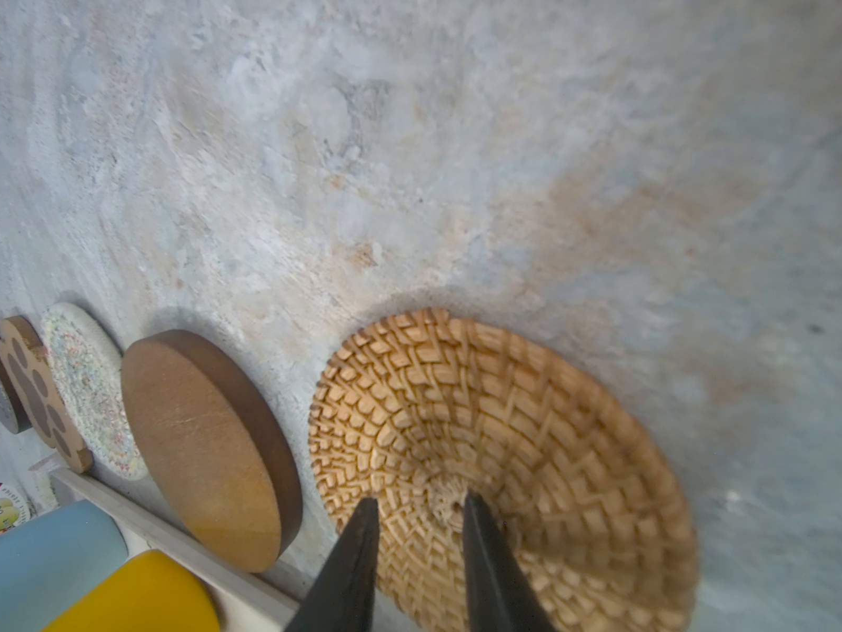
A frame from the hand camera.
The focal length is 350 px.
(1) sideways and vertical correction to aim the gripper at the tan rattan coaster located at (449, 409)? Use a full sentence.
Solution: Lining up the fingers on the tan rattan coaster means moving them 0.008 m right and 0.027 m up.
(2) Tell me the distance from the viewpoint to the tan rattan coaster. Use a full sentence.
Solution: The z-distance from the camera to the tan rattan coaster is 0.090 m.
